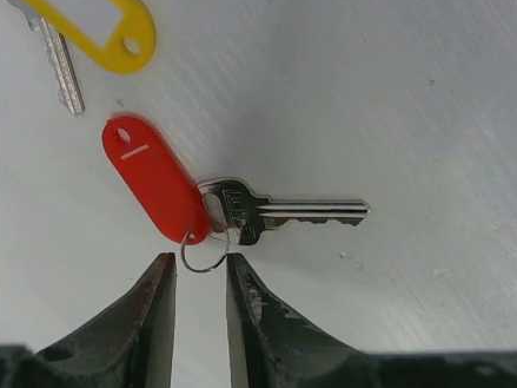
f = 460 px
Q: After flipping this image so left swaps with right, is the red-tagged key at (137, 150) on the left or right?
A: Right.
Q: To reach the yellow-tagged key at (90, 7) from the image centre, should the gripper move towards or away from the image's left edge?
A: Towards.
